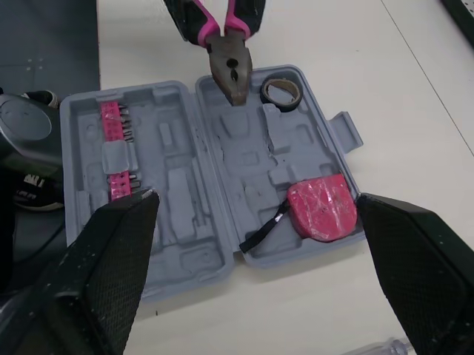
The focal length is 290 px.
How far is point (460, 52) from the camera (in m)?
0.399
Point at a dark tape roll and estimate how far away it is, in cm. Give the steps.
Pixel: (275, 80)
Opposite edges: (262, 86), (301, 100)
Span in pixels = sqrt((301 - 262)^2 + (100 - 86)^2) = 41 px
Physical span ≈ 4.4 cm
Distance from the camera = focal length * physical span / span in pixels = 290 * 4.4 / 41 = 31.1 cm
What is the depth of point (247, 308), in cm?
23.1
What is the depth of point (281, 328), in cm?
22.9
